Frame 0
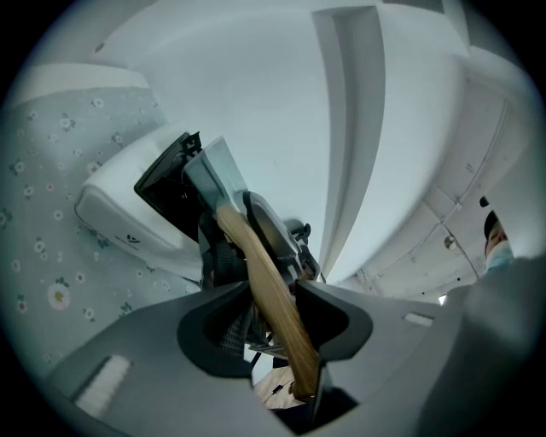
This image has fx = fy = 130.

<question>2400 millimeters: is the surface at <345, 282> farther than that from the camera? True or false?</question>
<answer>true</answer>
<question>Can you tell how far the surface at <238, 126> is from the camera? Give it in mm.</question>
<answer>372</answer>
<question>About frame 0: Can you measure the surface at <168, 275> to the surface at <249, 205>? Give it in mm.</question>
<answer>168</answer>
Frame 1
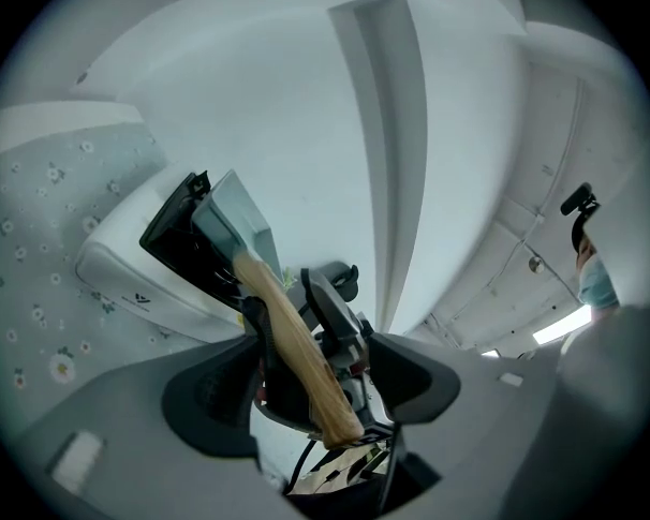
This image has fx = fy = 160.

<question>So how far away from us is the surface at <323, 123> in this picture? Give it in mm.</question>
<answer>394</answer>
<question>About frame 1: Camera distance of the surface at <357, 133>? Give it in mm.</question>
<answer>452</answer>
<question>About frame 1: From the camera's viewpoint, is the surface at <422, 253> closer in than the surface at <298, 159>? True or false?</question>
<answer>false</answer>
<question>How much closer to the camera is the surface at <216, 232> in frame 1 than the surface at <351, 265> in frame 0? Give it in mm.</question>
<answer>1927</answer>
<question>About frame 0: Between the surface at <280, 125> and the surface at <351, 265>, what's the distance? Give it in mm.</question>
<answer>2512</answer>
